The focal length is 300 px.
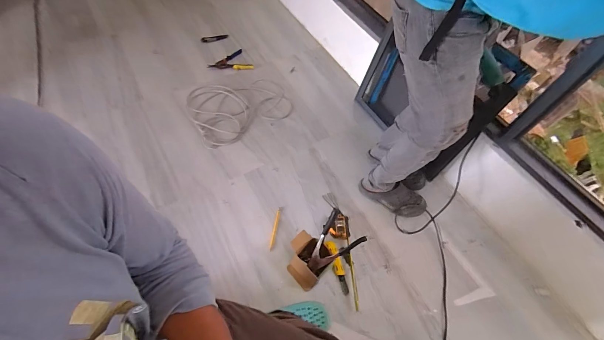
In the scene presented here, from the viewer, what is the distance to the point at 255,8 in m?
2.114

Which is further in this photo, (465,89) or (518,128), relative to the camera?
(518,128)

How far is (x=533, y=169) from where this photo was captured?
1.067 metres

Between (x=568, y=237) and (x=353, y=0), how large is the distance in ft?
4.681

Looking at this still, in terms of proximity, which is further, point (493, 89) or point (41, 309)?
point (493, 89)

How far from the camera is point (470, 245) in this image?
47.33 inches

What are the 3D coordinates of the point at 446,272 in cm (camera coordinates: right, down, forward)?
(56.9, 40.5, 116.1)

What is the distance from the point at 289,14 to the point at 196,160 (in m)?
1.392

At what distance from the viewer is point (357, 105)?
1.605 m

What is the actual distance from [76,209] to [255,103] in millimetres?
1383

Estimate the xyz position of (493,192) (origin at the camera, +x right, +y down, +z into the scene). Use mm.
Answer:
(754, 90, 1165)

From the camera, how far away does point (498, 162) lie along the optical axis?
1129 millimetres

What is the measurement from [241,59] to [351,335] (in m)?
1.484

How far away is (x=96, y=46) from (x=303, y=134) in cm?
123.9

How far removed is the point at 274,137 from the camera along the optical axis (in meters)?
1.416

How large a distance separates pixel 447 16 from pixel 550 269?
0.995 m

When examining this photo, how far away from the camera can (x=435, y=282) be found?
109.9cm

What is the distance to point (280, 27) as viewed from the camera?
6.546 ft

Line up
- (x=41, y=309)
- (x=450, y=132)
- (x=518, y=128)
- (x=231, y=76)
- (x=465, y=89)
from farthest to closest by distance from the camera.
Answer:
(x=231, y=76) > (x=518, y=128) > (x=450, y=132) > (x=465, y=89) > (x=41, y=309)

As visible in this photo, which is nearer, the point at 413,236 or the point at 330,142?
the point at 413,236

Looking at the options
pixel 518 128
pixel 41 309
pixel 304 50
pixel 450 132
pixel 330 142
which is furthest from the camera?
pixel 304 50

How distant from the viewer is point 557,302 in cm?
108.1

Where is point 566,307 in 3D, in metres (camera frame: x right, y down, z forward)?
(0.954, 0.497, 1.067)
